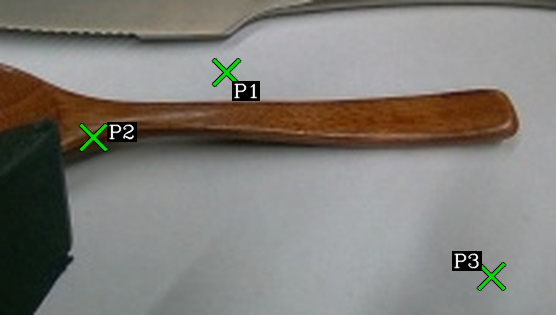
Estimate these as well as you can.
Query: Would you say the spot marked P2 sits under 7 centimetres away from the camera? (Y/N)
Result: N
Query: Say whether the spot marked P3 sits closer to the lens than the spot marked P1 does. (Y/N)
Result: Y
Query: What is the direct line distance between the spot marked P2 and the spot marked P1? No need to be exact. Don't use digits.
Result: four centimetres
